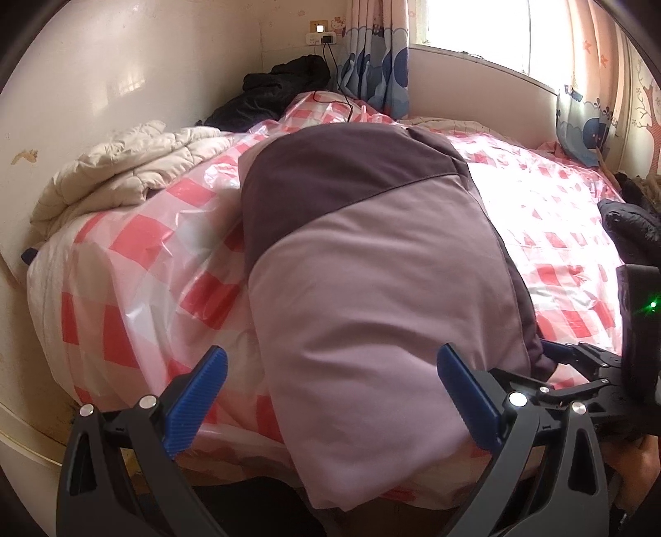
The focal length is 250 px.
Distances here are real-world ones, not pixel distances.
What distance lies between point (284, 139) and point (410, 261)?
21.8 cm

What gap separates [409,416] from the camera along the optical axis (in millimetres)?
108

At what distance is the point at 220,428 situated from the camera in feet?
0.643

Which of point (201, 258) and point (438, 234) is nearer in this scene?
point (438, 234)

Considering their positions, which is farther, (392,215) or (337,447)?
(392,215)

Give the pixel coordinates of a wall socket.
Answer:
[317,36]

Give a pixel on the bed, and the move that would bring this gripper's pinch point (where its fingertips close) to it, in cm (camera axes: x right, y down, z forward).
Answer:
[136, 264], offset (-18.5, -5.0, 6.2)

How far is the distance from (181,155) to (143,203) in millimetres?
130

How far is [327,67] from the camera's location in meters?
0.806

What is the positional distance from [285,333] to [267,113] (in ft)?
2.567

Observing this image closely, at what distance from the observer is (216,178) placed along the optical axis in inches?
13.41

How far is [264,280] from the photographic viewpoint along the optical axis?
0.603ft

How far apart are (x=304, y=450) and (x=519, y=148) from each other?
4.018 feet

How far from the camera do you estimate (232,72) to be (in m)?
0.671

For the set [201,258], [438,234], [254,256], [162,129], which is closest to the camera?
[438,234]

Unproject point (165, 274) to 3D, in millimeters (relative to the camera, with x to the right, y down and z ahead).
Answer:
(-163, -6, 214)

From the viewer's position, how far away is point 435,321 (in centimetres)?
13.0

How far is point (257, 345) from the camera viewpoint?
0.754 feet

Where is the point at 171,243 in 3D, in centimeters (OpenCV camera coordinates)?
(-16.8, -3.9, 22.9)
